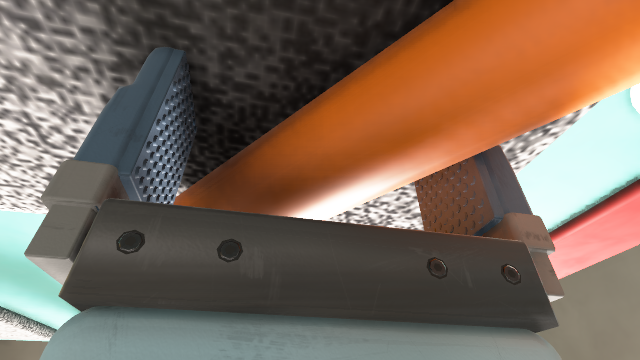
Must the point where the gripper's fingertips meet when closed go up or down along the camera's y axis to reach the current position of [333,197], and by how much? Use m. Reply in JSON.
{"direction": "down", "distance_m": 0.032}

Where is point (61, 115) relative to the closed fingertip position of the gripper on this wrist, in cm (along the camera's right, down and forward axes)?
(-10.2, 0.0, 0.0)

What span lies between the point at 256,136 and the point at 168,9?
0.184 feet

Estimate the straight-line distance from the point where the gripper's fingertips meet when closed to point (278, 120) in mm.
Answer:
16

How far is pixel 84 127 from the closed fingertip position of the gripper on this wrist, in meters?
0.097

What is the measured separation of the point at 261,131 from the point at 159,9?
55 mm

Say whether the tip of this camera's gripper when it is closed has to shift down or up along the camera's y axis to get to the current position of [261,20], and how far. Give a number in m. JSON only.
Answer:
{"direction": "up", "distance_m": 0.022}

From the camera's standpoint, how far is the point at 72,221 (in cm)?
6.6

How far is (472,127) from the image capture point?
3.10 inches

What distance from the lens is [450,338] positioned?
0.061 metres

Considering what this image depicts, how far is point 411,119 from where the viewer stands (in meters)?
0.081

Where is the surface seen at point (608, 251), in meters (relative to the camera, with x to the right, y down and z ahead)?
(0.290, 0.072, 0.324)

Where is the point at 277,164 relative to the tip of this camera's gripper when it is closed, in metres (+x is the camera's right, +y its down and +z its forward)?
(-0.013, 0.021, -0.024)

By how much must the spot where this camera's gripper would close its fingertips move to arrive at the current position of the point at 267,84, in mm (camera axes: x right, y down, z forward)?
(-18, -9, -12)

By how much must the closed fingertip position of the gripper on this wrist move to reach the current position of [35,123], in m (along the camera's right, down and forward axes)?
(-0.116, 0.003, 0.004)

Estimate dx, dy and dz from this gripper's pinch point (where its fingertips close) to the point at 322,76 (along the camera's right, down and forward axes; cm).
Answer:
(0.2, -1.1, -1.5)

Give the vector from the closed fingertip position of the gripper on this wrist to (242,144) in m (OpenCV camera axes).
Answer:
(-0.033, 0.010, 0.014)

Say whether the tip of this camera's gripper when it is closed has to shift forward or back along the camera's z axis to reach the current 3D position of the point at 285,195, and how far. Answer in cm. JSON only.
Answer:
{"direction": "back", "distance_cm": 2.3}

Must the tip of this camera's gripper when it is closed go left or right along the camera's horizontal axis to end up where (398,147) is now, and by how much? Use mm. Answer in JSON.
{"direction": "right", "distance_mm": 22}

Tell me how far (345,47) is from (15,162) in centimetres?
16.4
